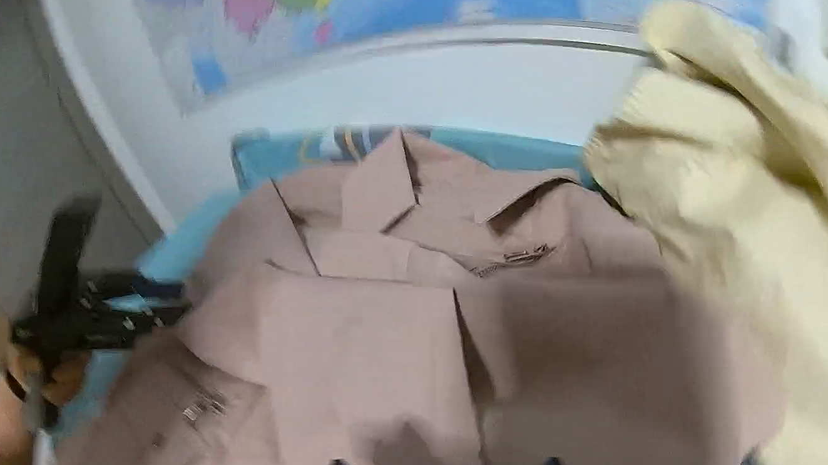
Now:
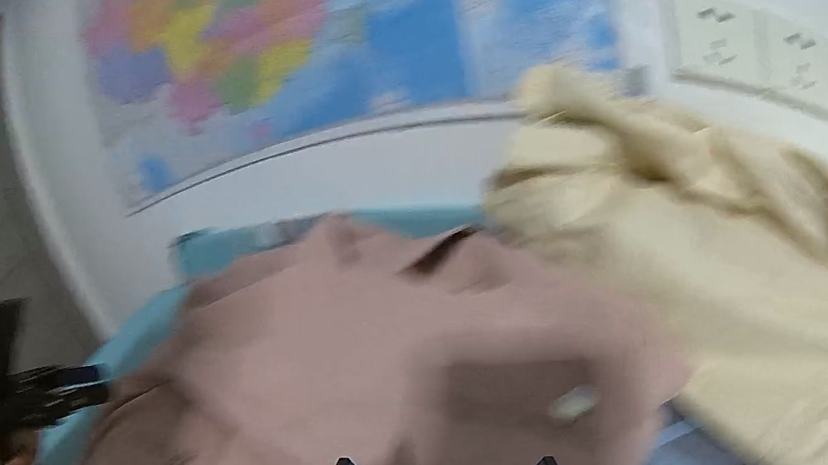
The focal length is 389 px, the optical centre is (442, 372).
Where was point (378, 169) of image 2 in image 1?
[459, 87]
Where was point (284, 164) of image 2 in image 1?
[349, 71]
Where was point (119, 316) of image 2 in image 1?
[181, 210]
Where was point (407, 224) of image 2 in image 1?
[488, 156]
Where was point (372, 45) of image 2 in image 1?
out of view
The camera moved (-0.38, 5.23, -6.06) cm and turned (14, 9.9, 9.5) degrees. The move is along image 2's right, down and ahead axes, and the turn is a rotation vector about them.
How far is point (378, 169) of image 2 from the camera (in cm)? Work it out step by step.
In image 1: (459, 87)
Lens distortion: too large to triangulate
Depth ≈ 41.3 cm
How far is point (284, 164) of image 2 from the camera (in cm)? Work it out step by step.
In image 1: (349, 71)
Lens distortion: too large to triangulate
Depth ≈ 44.4 cm
